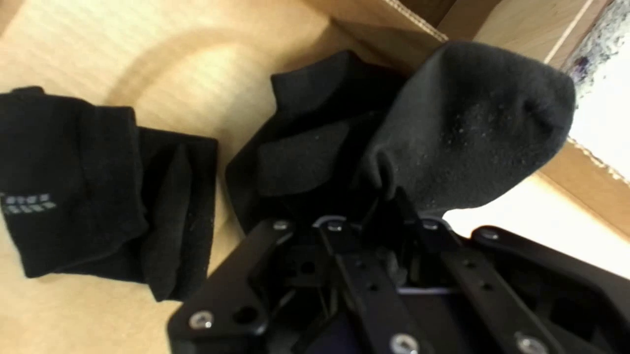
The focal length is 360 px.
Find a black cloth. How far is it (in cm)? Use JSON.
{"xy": [355, 128], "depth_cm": 15.8}
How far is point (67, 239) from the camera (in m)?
0.163
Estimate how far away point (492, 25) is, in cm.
20.5
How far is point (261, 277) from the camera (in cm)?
10.0
